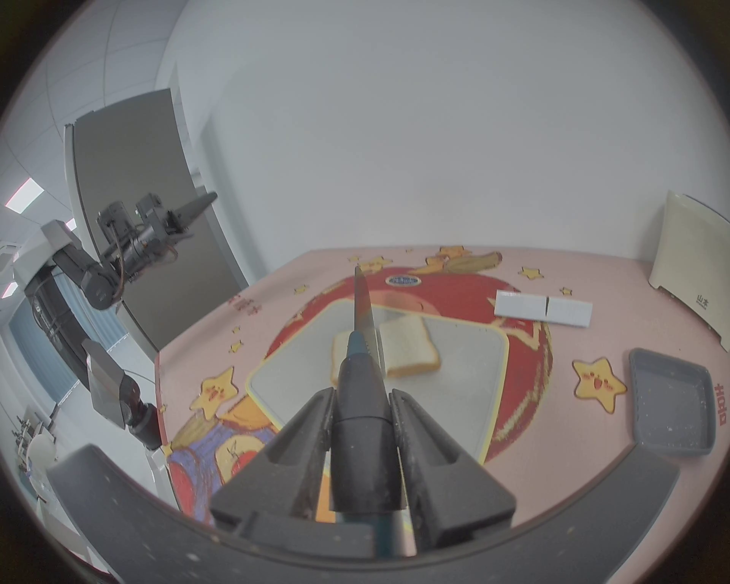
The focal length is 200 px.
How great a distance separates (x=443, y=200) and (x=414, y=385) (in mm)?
343

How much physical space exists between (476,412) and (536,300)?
0.438 feet

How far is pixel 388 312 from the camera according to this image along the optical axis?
0.253m

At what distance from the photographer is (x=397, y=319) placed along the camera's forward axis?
217 millimetres

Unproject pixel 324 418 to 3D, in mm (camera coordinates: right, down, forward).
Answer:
(-15, 47, 66)

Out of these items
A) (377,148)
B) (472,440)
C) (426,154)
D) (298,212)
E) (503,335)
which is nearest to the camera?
(472,440)

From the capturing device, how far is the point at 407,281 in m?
0.311

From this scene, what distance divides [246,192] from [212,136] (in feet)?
1.261

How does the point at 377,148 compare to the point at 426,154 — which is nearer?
the point at 426,154

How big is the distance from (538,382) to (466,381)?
0.205 ft

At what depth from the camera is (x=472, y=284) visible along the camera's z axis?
0.846ft

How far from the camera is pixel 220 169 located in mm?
696

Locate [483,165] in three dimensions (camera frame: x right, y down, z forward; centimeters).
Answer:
(20.9, -22.4, 27.6)

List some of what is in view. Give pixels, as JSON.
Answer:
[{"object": "grey square plate", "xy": [672, 400]}]

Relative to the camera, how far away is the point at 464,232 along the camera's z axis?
0.361 meters

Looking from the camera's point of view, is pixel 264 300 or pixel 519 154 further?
pixel 264 300

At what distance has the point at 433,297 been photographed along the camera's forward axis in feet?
0.847

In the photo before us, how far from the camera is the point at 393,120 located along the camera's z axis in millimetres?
309
